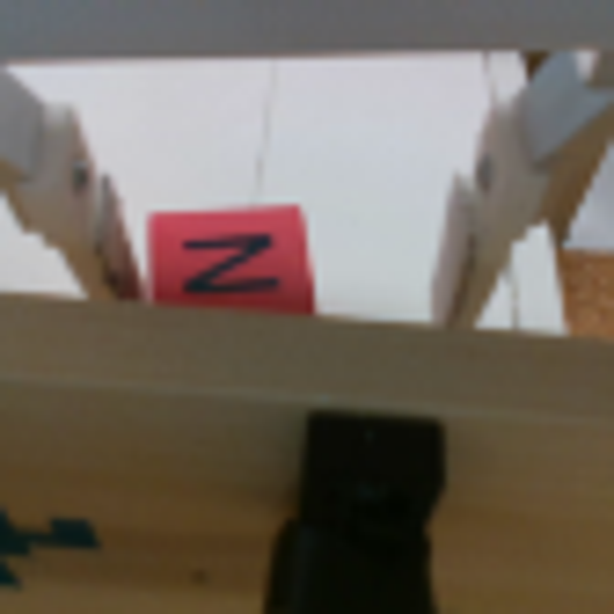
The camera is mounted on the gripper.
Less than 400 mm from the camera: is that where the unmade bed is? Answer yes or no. I can't find the unmade bed in this picture.
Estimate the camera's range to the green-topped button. The camera can't see the green-topped button from here.
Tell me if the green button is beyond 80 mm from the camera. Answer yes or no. I don't see any green button in this image.
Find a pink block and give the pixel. (230,259)
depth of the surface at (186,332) It's 116 mm away.
